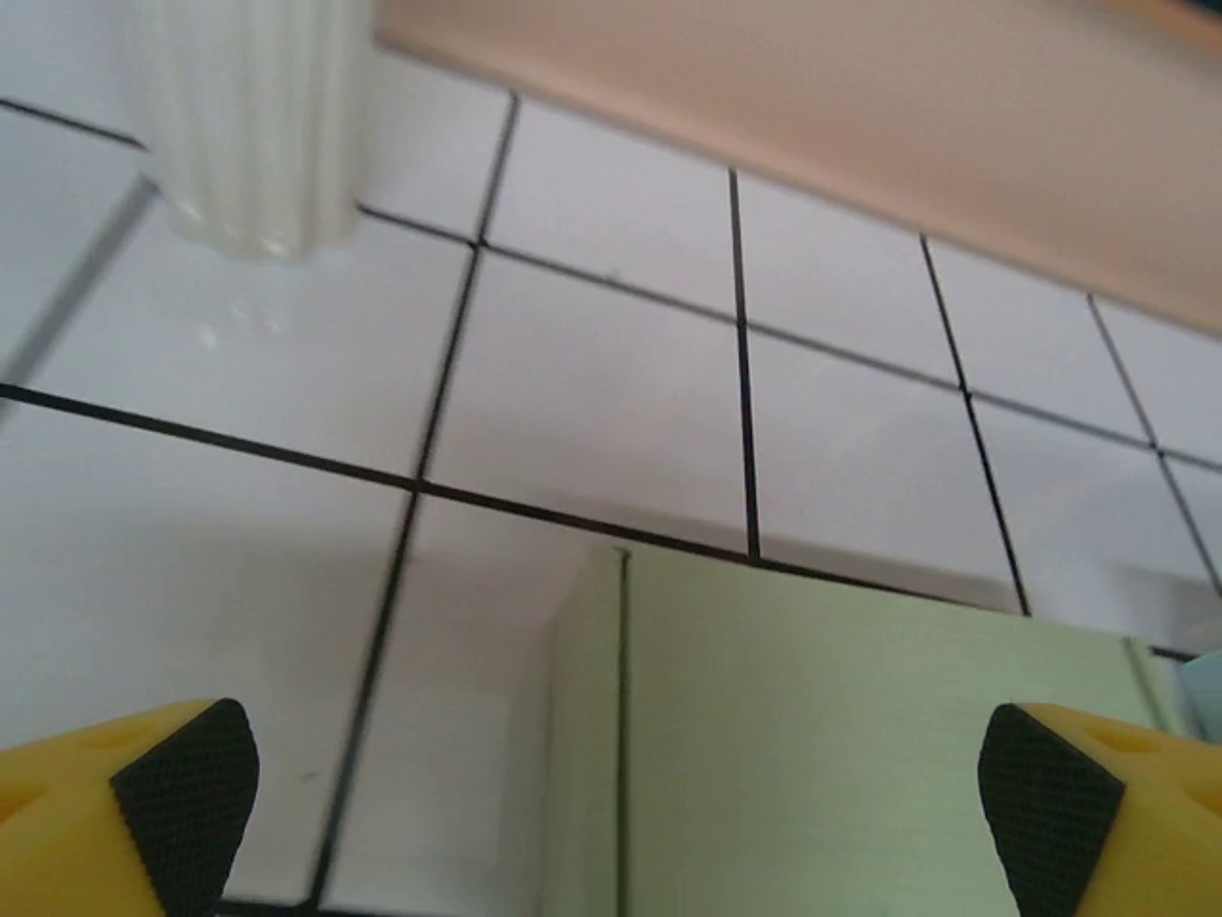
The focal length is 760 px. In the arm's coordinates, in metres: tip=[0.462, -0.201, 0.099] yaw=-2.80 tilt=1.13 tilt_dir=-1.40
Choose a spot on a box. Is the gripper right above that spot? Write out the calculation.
Box: pixel (841, 744)
Going straight down, the gripper lands at: (478, 854)
Gap right in the image ≈ 0.067 m
Gap up in the image ≈ 0.019 m
Image right, in the arm's axes = (cos(yaw), sin(yaw)) = (cos(-2.80), sin(-2.80)) = (-0.942, -0.335)
Image up, in the arm's axes = (-sin(yaw), cos(yaw)) = (0.335, -0.942)
Move = gap right × image right + gap up × image up = 0.067 × (-0.942, -0.335) + 0.019 × (0.335, -0.942) = (-0.057, -0.040) m
Target = tip + move = (0.462, -0.201) + (-0.057, -0.040) = (0.405, -0.241) m
Length of the move = √((-0.057)² + (-0.040)²) = 0.070 m
Lined up (within 0.02 m)? 0.070 ≥ 0.02, so no
